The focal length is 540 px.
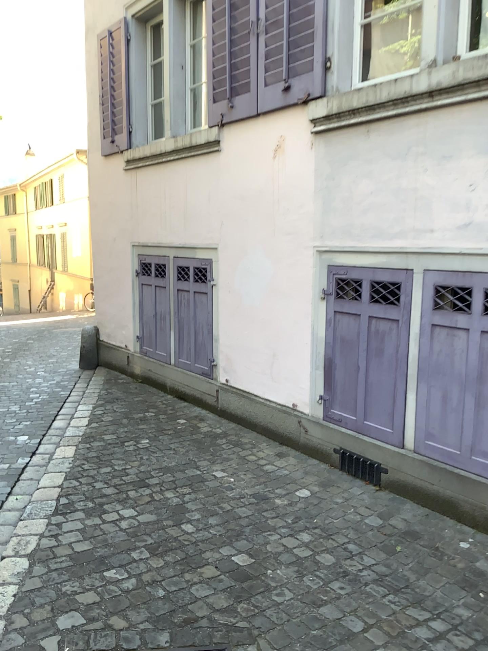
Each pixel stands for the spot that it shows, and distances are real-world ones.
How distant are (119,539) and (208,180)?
324cm

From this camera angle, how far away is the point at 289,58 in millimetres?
3891

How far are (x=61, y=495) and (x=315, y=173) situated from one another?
8.82 feet

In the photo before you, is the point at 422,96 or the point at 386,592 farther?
the point at 422,96

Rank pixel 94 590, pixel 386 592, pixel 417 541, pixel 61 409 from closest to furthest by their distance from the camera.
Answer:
pixel 94 590 → pixel 386 592 → pixel 417 541 → pixel 61 409

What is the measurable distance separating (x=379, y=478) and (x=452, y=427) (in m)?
0.67

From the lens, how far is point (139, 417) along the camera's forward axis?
15.8ft

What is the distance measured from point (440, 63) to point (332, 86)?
833mm

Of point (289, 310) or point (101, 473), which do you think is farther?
point (289, 310)

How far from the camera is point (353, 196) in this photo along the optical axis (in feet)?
11.8

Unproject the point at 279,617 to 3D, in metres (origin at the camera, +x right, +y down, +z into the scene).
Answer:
(0.14, 1.21, 2.21)

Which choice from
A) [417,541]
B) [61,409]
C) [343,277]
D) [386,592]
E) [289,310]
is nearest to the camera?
[386,592]

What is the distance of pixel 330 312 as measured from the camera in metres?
3.89

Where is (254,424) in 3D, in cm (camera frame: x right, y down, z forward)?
(8, 86, 459)

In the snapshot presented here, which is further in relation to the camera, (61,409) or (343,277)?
(61,409)

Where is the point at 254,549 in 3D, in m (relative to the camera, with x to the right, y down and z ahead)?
(0.05, 1.15, 2.74)

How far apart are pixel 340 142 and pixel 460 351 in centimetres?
159

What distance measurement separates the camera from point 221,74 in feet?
15.0

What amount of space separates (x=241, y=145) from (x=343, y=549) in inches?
125

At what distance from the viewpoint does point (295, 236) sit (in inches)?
160

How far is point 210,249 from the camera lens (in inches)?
194

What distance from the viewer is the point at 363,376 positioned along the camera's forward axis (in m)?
3.71

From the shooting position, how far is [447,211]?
307 cm
